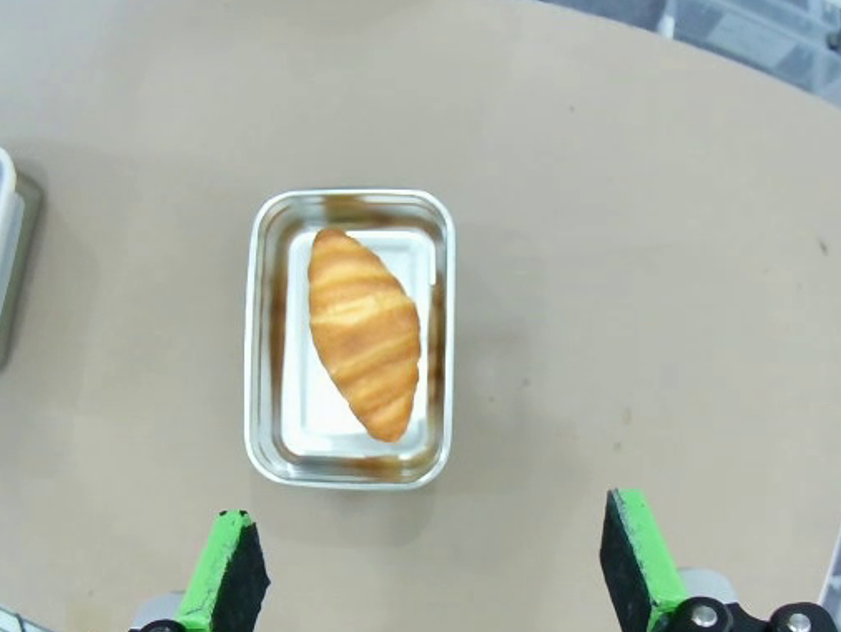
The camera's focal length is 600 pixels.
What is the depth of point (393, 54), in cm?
41.9
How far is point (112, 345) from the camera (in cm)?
41.9
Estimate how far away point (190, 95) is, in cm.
42.0
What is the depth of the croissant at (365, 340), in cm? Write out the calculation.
Actual span ≈ 12.2 cm
Edges: (362, 245), (368, 431)
Span in pixels = √((368 - 362)² + (431 - 245)²) = 186 px
Depth = focal length · actual span / span in pixels = 600 · 12.2 / 186 = 39.4 cm
